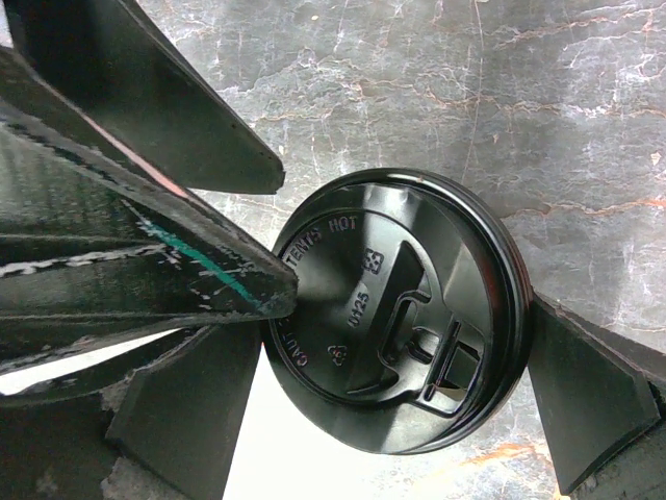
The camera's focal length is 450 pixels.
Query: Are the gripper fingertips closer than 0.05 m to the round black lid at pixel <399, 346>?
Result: yep
